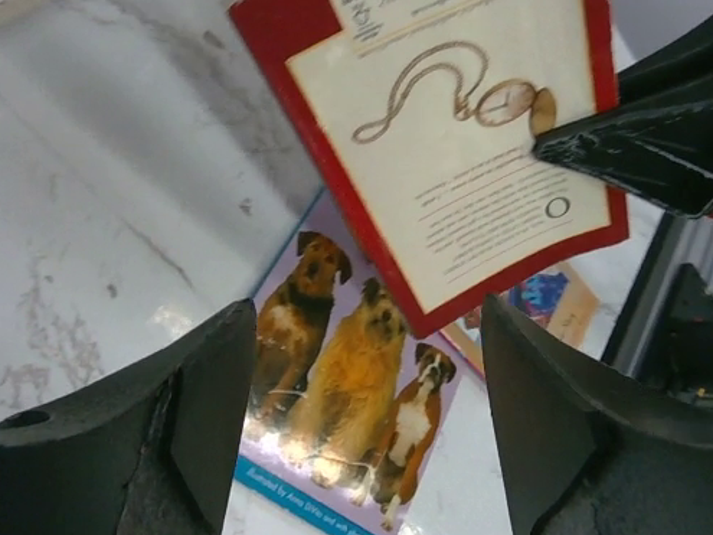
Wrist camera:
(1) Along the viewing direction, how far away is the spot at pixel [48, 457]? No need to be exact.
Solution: About 57 mm.
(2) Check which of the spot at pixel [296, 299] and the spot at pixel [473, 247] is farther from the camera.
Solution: The spot at pixel [296, 299].
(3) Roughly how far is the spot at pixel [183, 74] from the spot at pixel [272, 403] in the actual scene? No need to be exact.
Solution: About 189 mm.
